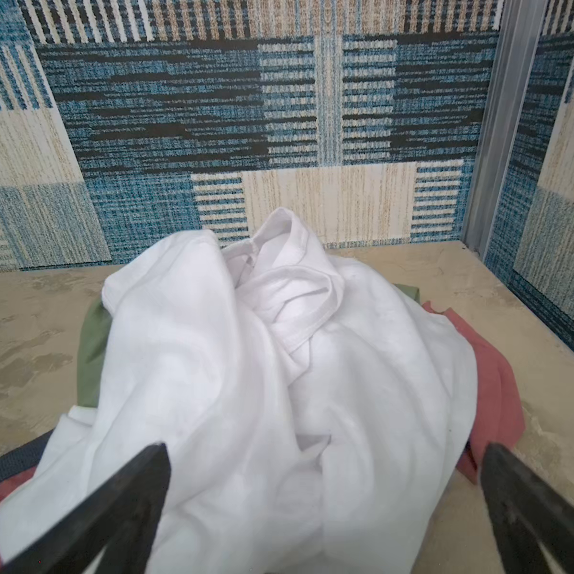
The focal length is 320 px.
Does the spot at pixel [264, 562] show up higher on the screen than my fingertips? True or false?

false

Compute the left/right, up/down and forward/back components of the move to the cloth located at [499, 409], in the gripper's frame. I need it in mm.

122 mm right / 85 mm down / 98 mm forward

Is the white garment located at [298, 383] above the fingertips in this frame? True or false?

true

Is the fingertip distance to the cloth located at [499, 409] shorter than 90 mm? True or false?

false

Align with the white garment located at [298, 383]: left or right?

left

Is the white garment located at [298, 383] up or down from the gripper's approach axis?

down

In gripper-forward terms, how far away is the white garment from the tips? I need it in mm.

roughly 63 mm

